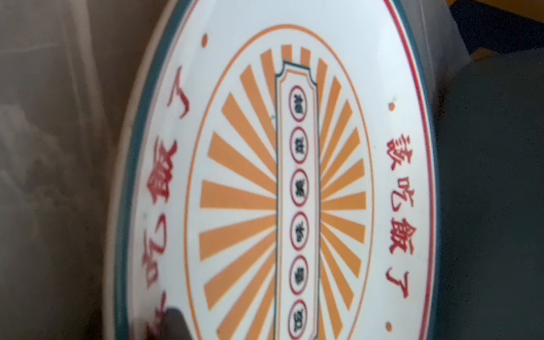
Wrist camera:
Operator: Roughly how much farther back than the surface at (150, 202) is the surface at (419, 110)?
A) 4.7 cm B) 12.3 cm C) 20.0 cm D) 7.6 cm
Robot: B)
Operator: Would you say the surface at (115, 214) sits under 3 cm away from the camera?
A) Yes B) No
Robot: B)
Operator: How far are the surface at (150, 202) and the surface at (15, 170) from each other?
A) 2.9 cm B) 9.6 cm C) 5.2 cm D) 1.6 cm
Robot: A)
